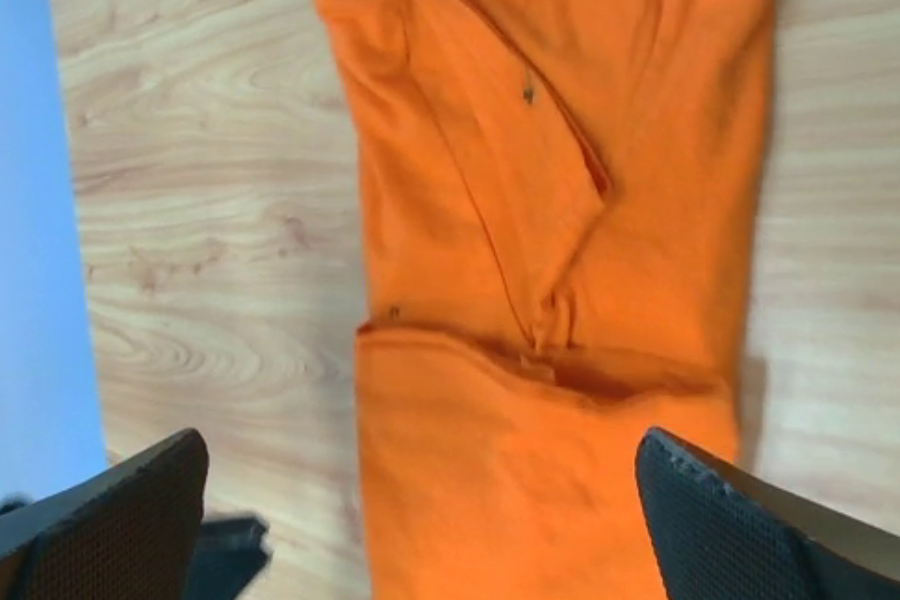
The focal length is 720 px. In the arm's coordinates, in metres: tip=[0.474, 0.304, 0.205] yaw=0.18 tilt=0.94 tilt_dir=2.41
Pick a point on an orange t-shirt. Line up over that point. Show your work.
Orange t-shirt: at (557, 69)
Spot straight below the gripper: (703, 348)
Offset right in the picture ≈ -0.066 m
Offset up in the picture ≈ 0.110 m
Picture right, in the arm's axes = (cos(yaw), sin(yaw)) = (cos(0.18), sin(0.18)) = (0.984, 0.179)
Picture up, in the arm's axes = (-sin(yaw), cos(yaw)) = (-0.179, 0.984)
Move = offset right × picture right + offset up × picture up = -0.066 × (0.984, 0.179) + 0.110 × (-0.179, 0.984) = (-0.085, 0.096) m
Target = tip + move = (0.474, 0.304) + (-0.085, 0.096) = (0.389, 0.400) m
Distance to move = √((-0.085)² + 0.096²) = 0.128 m
Already lined up (within 0.02 m)? 0.128 ≥ 0.02, so no
